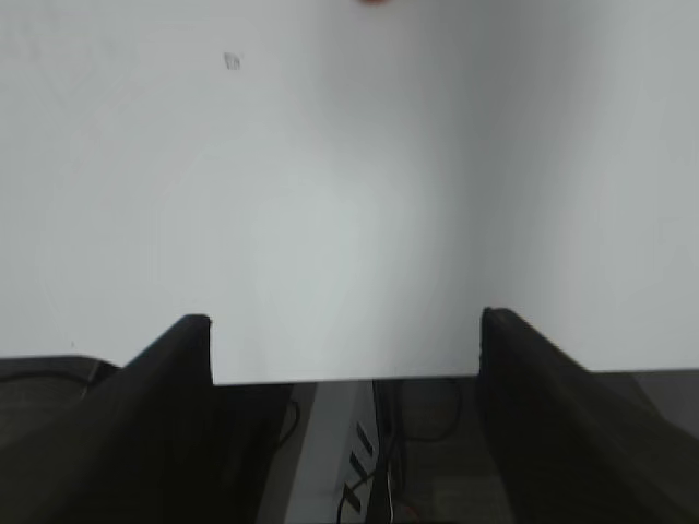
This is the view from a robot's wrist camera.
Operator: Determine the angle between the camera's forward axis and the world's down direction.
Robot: 22 degrees
